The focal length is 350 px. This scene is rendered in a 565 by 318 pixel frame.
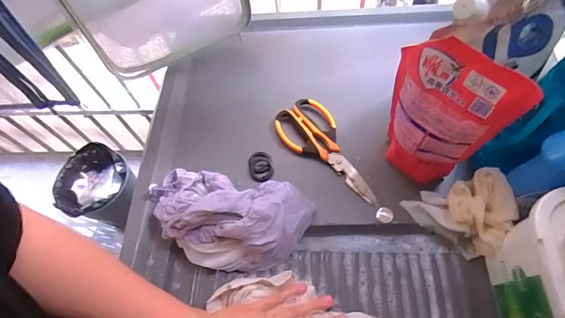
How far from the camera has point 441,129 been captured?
378 millimetres

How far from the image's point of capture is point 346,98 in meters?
0.59

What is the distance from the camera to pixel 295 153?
53.0 cm

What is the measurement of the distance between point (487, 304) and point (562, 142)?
22.4cm

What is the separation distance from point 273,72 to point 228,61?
8.4cm

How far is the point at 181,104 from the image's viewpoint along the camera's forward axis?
0.61m

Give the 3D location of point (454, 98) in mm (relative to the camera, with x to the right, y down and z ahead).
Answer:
(177, -62, 344)

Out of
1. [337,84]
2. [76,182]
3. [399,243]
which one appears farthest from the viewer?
[76,182]

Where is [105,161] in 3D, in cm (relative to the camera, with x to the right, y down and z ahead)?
(-63.4, 0.8, 128.7)

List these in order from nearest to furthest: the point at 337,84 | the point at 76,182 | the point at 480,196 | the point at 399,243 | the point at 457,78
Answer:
the point at 457,78
the point at 480,196
the point at 399,243
the point at 337,84
the point at 76,182

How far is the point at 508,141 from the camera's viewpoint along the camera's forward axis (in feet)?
1.46

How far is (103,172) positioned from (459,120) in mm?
1236

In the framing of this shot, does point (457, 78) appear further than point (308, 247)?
No

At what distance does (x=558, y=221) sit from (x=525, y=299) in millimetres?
96

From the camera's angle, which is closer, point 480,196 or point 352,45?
point 480,196

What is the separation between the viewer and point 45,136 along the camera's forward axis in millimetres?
1450

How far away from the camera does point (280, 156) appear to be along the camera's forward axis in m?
0.54

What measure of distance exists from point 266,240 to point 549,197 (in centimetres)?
31.2

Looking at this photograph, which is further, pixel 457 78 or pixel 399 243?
pixel 399 243

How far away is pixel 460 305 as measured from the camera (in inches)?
16.92

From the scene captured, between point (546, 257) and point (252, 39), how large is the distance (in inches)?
21.41

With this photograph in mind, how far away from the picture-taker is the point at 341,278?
455 mm

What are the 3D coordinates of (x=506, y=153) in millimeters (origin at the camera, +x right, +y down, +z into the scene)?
(306, -8, 452)
